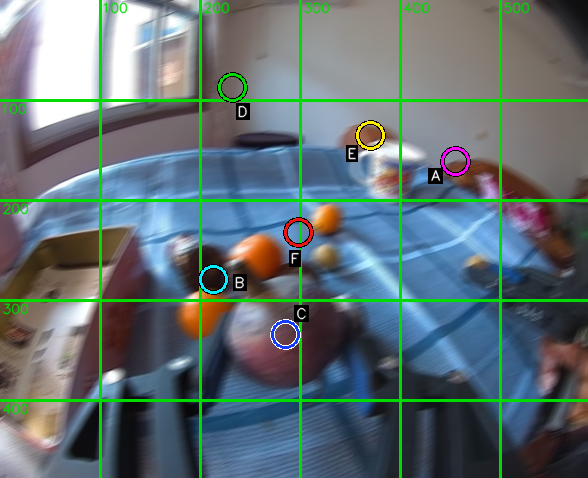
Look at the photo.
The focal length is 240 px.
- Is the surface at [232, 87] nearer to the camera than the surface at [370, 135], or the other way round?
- The surface at [370, 135].
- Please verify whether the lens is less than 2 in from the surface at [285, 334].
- No.
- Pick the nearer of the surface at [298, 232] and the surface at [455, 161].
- The surface at [298, 232].
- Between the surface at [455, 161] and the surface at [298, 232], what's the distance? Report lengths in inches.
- Roughly 102.8 in.
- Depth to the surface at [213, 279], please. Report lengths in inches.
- Roughly 7.2 in.
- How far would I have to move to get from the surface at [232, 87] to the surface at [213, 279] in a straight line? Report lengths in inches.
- Roughly 102.5 in.
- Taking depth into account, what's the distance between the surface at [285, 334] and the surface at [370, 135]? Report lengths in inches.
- Roughly 57.0 in.
